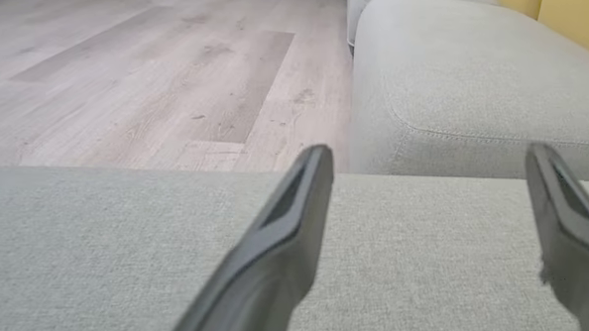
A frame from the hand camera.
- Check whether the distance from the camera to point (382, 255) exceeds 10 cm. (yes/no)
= Yes
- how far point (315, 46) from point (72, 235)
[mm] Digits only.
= 1908
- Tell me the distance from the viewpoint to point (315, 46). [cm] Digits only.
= 214.9
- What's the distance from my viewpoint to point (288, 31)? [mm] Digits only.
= 2340
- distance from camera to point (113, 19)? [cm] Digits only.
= 228.6
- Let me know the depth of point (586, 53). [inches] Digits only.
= 37.7
